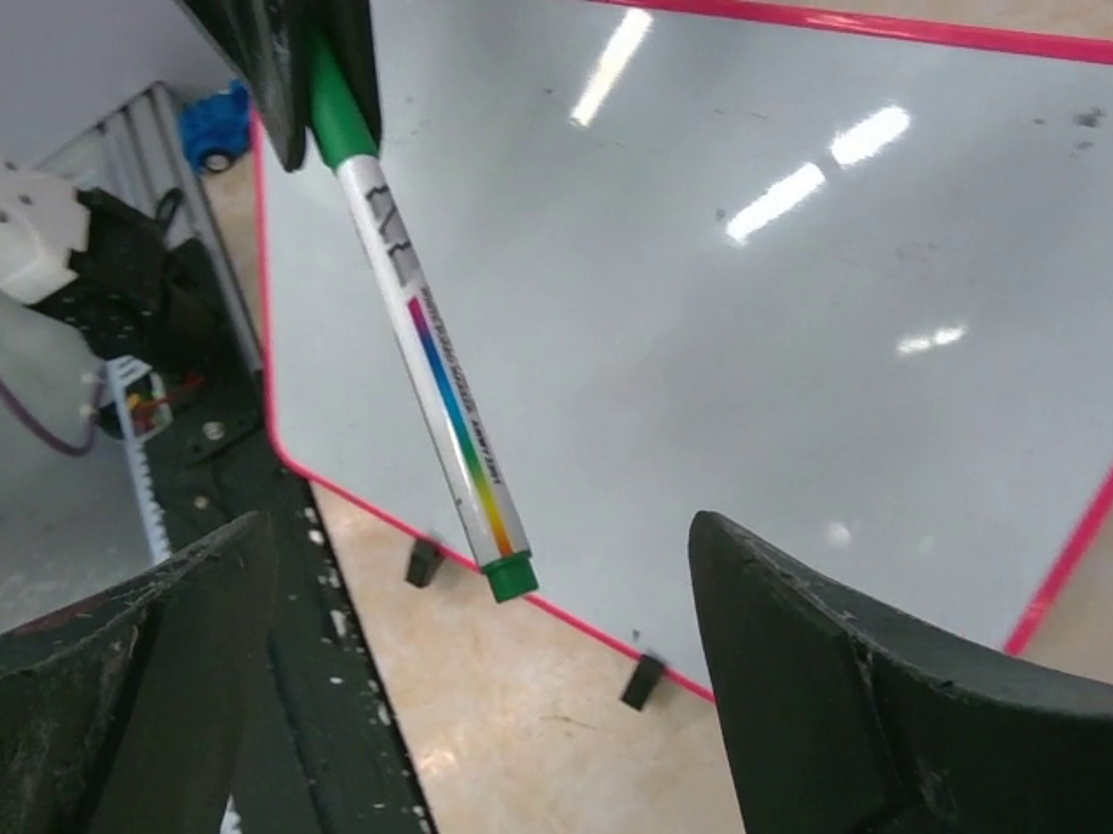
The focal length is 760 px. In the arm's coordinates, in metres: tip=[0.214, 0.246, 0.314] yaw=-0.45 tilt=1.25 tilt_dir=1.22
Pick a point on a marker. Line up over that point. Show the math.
Marker: at (342, 135)
Spot straight below the gripper: (484, 527)
Error right in the image ≈ -0.026 m
Error up in the image ≈ 0.084 m
Image right, in the arm's axes = (cos(yaw), sin(yaw)) = (cos(-0.45), sin(-0.45)) = (0.900, -0.435)
Image up, in the arm's axes = (-sin(yaw), cos(yaw)) = (0.435, 0.900)
Move = error right * image right + error up * image up = -0.026 * (0.900, -0.435) + 0.084 * (0.435, 0.900) = (0.013, 0.087) m
New position = tip + move = (0.214, 0.246) + (0.013, 0.087) = (0.227, 0.333) m
Distance to move = sqrt(0.013^2 + 0.087^2) = 0.088 m
Already lined up (within 0.02 m)? 0.088 >= 0.02, so no
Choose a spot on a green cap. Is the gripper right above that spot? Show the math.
Green cap: at (512, 574)
Spot straight below the gripper: (484, 527)
Error right in the image ≈ 0.007 m
Error up in the image ≈ -0.011 m
Image right, in the arm's axes = (cos(yaw), sin(yaw)) = (cos(-0.45), sin(-0.45)) = (0.900, -0.435)
Image up, in the arm's axes = (-sin(yaw), cos(yaw)) = (0.435, 0.900)
Move = error right * image right + error up * image up = 0.007 * (0.900, -0.435) + (-0.011) * (0.435, 0.900) = (0.002, -0.013) m
New position = tip + move = (0.214, 0.246) + (0.002, -0.013) = (0.216, 0.233) m
Distance to move = sqrt(0.002^2 + (-0.013)^2) = 0.013 m
Lined up (within 0.02 m)? 0.013 < 0.02, so yes
